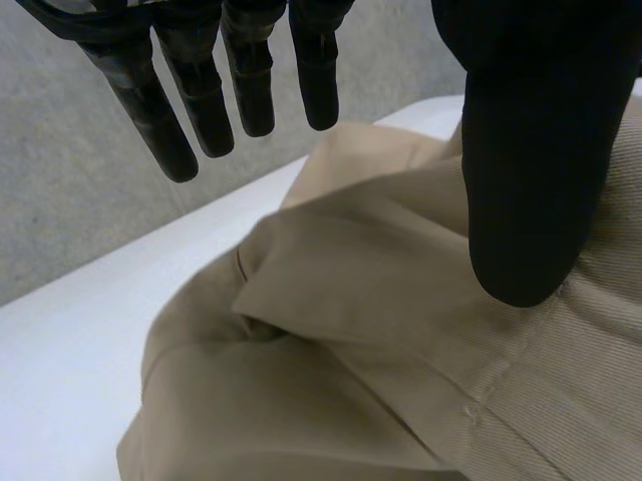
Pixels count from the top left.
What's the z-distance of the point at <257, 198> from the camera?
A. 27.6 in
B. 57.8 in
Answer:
A
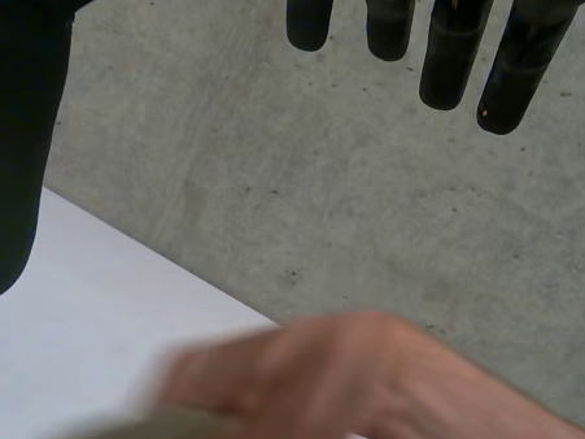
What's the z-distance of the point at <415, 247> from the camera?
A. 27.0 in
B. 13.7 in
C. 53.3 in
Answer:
A
